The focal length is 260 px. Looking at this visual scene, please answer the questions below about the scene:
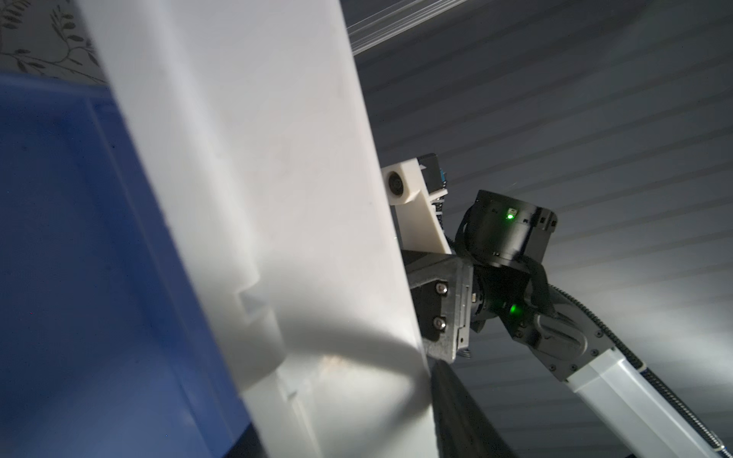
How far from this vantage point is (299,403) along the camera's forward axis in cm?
6.8

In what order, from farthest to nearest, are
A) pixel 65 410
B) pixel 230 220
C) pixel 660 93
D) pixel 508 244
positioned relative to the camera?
pixel 660 93, pixel 508 244, pixel 65 410, pixel 230 220

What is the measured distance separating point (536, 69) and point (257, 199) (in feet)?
2.119

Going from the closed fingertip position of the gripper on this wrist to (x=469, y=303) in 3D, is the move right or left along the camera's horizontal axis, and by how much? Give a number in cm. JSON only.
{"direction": "right", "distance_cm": 6.7}

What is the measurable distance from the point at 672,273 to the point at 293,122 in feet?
2.506

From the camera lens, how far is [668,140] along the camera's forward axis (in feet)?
1.568

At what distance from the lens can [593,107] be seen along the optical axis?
496 millimetres

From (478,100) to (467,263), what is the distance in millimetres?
489

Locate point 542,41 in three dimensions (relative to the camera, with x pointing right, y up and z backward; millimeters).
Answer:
(342, 342, -501)

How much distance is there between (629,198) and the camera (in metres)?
0.501

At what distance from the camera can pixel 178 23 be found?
0.049 m

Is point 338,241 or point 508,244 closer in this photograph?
point 338,241

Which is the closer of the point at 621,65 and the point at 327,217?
the point at 327,217

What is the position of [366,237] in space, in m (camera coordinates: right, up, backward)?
(0.000, -0.002, -0.069)

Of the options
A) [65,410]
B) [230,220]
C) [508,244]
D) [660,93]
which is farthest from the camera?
[660,93]

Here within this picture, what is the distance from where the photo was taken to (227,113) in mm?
53

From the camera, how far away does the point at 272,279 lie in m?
0.061

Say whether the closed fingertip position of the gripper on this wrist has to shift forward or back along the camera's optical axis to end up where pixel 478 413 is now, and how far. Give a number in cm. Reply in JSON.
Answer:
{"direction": "back", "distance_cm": 2.5}

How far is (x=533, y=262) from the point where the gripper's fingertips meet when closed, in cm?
21.2

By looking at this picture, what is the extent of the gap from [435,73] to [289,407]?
620 millimetres

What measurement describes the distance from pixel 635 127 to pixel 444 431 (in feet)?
2.233

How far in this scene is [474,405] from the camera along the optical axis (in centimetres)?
7.1

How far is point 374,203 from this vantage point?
0.067 metres

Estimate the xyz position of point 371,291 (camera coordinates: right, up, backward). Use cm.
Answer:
(0.1, -1.6, -7.2)

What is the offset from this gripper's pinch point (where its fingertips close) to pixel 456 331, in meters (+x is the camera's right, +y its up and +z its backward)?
(0.057, -0.008, -0.066)

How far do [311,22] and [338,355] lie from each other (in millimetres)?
76

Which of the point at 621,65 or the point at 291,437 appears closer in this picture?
the point at 291,437
